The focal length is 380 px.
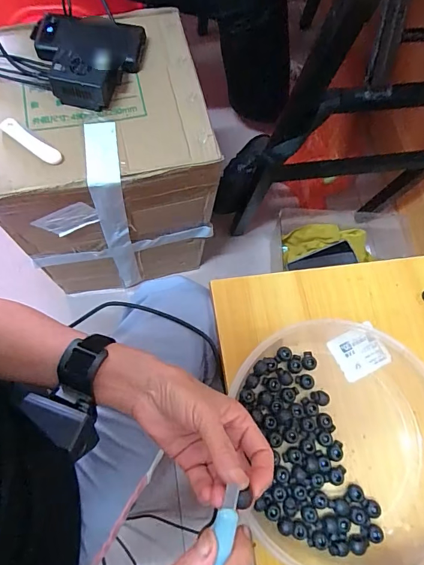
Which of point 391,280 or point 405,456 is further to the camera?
point 391,280

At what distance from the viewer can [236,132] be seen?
1.151 m

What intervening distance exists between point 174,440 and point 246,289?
0.193 m

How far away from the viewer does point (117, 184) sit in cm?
48.9

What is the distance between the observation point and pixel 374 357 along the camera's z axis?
0.446 m

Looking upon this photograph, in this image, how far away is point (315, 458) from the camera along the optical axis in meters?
0.397

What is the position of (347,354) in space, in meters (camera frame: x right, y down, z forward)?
(0.148, 0.079, 0.443)

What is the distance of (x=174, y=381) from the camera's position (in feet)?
0.991

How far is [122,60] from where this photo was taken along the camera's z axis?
1.692ft

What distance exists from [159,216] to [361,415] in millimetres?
416

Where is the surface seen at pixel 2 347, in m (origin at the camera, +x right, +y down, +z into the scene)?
(-0.187, 0.057, 0.324)

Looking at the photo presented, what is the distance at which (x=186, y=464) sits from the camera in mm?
309

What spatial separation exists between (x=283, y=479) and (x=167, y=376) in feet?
0.586

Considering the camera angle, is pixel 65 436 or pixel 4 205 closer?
pixel 65 436

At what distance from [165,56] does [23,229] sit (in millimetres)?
341

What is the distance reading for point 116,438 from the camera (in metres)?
0.412

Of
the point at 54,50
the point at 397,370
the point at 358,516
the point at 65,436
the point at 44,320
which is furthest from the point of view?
the point at 54,50

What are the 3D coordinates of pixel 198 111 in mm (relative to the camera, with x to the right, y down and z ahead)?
(-21, -247, 533)

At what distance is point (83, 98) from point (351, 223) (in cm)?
76.8

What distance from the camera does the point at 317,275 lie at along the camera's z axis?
45.8 centimetres

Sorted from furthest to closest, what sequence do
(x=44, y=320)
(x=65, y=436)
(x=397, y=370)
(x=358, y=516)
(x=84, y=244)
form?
1. (x=84, y=244)
2. (x=397, y=370)
3. (x=358, y=516)
4. (x=44, y=320)
5. (x=65, y=436)

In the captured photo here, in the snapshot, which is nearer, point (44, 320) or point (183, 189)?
point (44, 320)
